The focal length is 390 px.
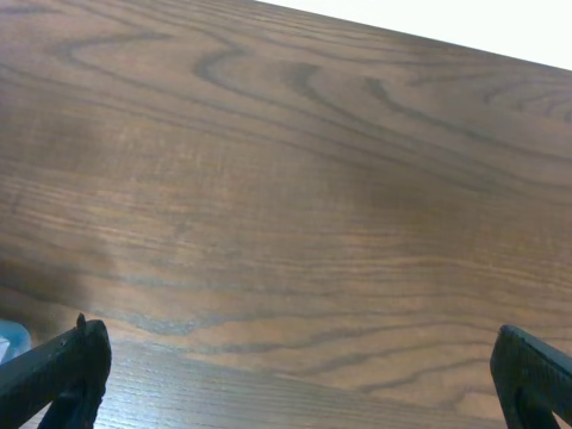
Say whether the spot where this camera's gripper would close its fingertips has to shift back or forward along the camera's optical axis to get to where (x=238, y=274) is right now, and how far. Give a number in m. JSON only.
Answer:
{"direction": "forward", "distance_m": 0.233}

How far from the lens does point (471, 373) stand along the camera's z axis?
0.314 m

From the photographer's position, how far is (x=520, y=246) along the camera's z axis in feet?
1.135

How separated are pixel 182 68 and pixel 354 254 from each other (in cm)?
24.2

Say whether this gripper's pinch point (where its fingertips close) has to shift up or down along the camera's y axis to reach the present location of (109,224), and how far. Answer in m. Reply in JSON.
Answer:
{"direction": "up", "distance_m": 0.026}

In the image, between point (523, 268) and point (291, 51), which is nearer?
point (523, 268)

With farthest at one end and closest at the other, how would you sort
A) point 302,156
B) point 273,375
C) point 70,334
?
point 302,156 → point 273,375 → point 70,334

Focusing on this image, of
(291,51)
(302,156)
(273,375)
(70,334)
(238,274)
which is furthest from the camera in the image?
(291,51)

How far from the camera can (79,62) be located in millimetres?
374

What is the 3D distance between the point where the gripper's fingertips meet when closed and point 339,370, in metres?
0.238

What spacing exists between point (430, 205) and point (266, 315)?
179 mm

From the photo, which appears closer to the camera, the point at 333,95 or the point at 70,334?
the point at 70,334

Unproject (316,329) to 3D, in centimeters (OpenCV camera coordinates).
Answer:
(2.5, 9.5, 31.9)

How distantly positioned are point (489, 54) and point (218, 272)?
0.358m

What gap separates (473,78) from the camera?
15.44 inches

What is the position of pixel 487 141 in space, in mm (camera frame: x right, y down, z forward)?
(200, -73, 374)

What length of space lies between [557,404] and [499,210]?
324mm

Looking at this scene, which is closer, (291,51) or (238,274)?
(238,274)

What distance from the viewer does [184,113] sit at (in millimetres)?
365

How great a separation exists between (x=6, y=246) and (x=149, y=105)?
0.169 metres

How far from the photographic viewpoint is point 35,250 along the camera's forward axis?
326 millimetres

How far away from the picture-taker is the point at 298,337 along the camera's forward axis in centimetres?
31.6

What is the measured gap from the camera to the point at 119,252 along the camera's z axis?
32.8cm

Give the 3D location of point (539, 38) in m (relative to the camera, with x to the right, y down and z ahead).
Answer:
(0.256, -0.177, 0.376)

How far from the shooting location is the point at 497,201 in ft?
1.170

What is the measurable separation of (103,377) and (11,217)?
0.303 m

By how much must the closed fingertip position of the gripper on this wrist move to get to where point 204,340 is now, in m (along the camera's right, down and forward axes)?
(-0.068, 0.066, 0.218)
